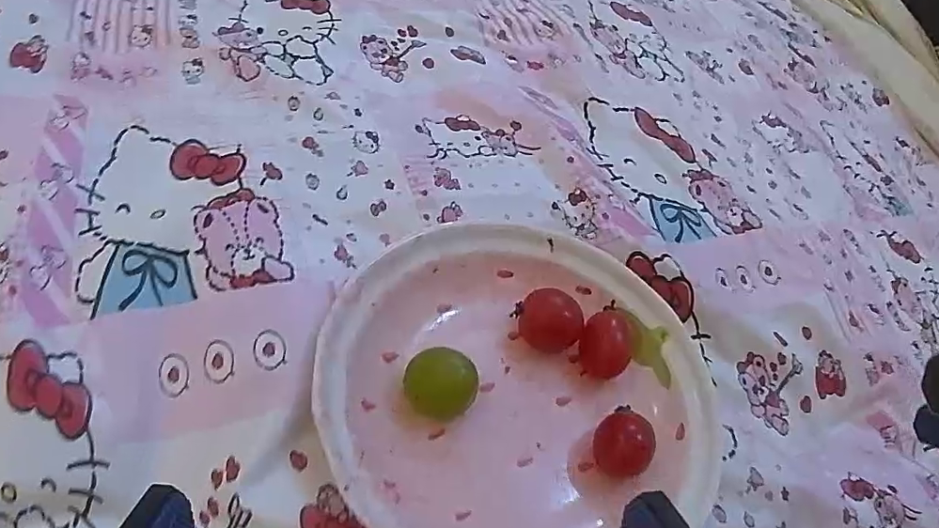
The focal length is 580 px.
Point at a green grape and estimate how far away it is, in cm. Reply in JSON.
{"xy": [440, 380], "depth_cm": 25.0}
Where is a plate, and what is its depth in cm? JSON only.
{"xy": [492, 504], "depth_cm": 24.8}
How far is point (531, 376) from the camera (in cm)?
28.7
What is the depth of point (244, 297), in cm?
26.1
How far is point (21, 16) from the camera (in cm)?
28.8
